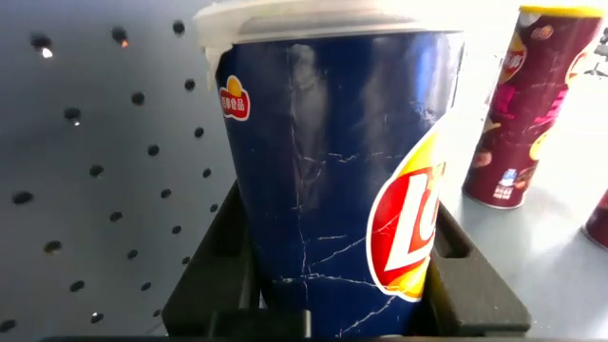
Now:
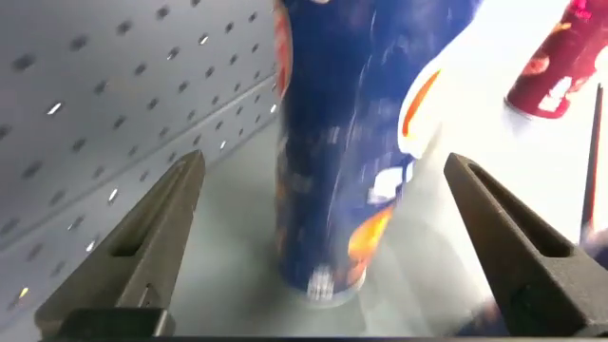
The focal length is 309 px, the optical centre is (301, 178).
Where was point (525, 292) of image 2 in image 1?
on the gripper
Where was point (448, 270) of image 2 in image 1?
out of view
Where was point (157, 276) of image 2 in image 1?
on the gripper
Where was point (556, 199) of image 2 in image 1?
out of view
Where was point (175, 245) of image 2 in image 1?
on the gripper
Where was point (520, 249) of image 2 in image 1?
on the gripper
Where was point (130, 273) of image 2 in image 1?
on the gripper
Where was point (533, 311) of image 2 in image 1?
on the gripper
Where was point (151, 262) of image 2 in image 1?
on the gripper
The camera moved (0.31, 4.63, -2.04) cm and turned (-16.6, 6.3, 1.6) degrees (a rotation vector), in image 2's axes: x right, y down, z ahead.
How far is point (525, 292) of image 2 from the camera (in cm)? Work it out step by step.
In image 1: it moves with the camera, so can't triangulate
Depth ≈ 7.9 cm
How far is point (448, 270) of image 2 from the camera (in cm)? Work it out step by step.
In image 1: out of view, so can't triangulate
Depth ≈ 22.7 cm
